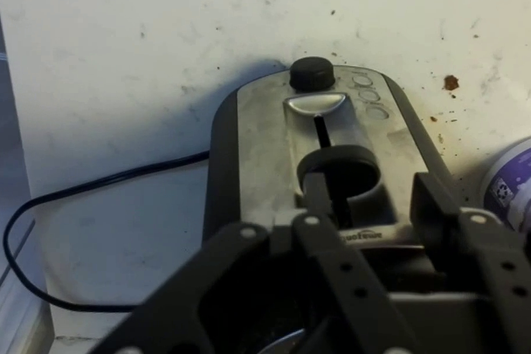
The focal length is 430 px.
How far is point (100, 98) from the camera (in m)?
0.313
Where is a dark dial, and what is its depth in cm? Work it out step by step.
Position in the image: (311, 74)
Opposite edges: (290, 74), (334, 74)
Apparent size = 334 - 290 = 44 px
Physical size ≈ 2.7 cm
Depth = focal length × physical size / apparent size = 430 × 2.7 / 44 = 26.4 cm
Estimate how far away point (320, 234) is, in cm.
12.0
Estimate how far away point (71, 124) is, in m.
0.323
